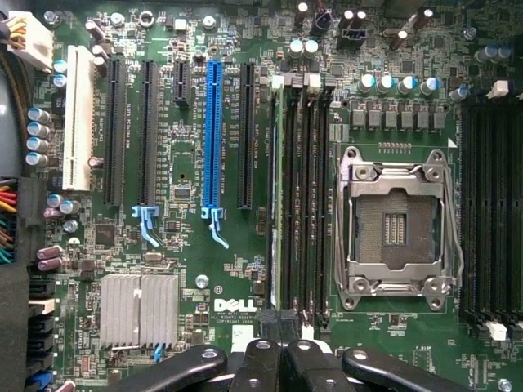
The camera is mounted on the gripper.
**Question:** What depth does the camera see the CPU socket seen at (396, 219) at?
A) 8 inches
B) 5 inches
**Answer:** A) 8 inches

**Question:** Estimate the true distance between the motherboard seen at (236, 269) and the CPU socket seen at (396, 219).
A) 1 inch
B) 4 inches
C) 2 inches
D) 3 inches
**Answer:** B) 4 inches

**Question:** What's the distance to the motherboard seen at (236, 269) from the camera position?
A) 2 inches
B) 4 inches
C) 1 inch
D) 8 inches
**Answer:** D) 8 inches

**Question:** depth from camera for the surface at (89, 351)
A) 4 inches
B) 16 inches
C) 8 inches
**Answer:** C) 8 inches

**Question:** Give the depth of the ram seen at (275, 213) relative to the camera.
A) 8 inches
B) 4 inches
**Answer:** A) 8 inches

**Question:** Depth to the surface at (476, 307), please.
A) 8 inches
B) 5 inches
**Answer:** A) 8 inches

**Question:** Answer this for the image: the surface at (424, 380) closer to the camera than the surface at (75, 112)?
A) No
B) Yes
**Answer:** B) Yes

